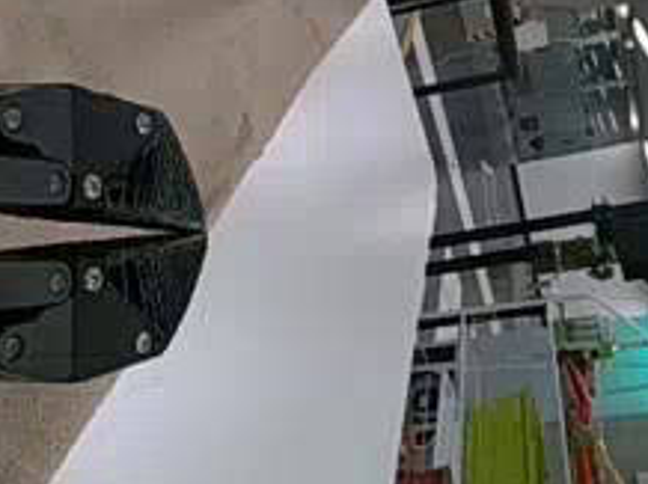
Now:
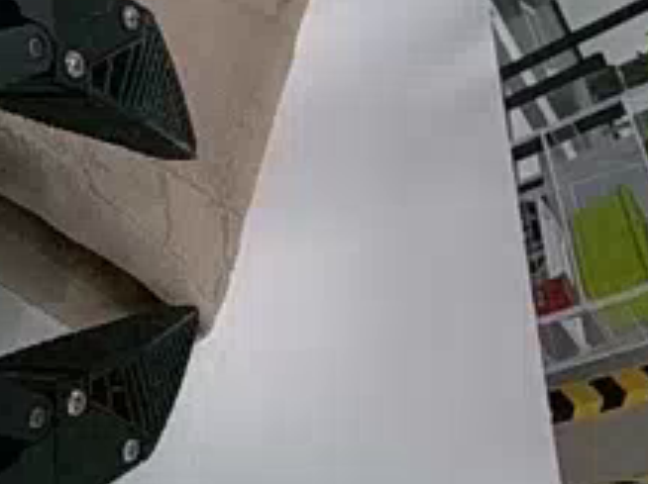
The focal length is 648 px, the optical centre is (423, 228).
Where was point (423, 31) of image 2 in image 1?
[348, 245]
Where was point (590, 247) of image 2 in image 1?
[480, 446]
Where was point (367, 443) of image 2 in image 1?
out of view
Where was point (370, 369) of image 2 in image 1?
out of view
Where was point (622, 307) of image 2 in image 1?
out of view
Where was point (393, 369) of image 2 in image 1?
out of view
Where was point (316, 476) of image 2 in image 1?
out of view
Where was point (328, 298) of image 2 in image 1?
out of view
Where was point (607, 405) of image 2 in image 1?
out of view
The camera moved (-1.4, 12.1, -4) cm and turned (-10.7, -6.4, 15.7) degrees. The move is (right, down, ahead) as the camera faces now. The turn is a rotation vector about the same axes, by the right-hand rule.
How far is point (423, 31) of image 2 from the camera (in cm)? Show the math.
Same point in image 1: (348, 245)
Lens distortion: small
Without the rotation = (348, 245) rotated by (10.7, 6.4, -15.7) degrees = (410, 135)
Shift in y = 135 - 31 = 104 px
Pixels from centre = 135 - 228 = -93 px
Depth = (focal length × move down - pixels from centre × move ahead) / shift = (648 × 12.1 - (-93) × (-4)) / 104 = (7840.8 - 372) / 104 = 7468.8 / 104 = 71.8 cm
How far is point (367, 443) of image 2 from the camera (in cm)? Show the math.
Same point in image 1: out of view, so can't triangulate
Depth by eye ≈ 32.9 cm
